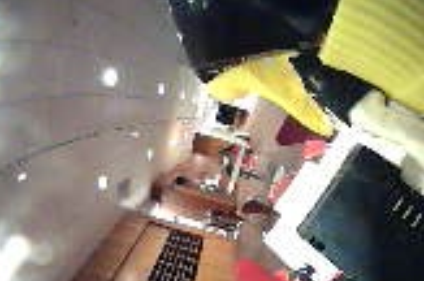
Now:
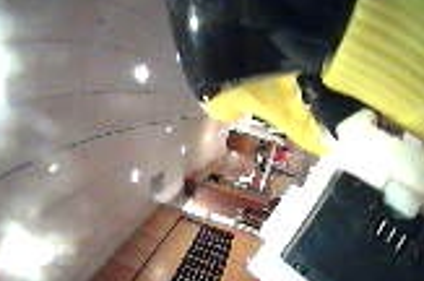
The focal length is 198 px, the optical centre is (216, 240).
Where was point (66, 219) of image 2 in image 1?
[38, 229]
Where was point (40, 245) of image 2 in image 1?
[13, 258]
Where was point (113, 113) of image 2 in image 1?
[83, 117]
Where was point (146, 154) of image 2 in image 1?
[114, 160]
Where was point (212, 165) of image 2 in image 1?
[177, 169]
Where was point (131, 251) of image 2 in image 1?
[101, 260]
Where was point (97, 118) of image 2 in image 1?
[65, 123]
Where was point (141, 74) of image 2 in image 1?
[110, 77]
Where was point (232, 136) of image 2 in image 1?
[198, 139]
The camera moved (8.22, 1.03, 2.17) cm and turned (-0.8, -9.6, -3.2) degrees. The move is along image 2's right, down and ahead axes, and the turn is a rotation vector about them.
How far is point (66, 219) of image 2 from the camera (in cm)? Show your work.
Same point in image 1: (38, 229)
Lens distortion: too large to triangulate
Estimated depth ~ 216.7 cm
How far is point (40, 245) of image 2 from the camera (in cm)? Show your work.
Same point in image 1: (13, 258)
Lens distortion: too large to triangulate
Estimated depth ~ 186.3 cm
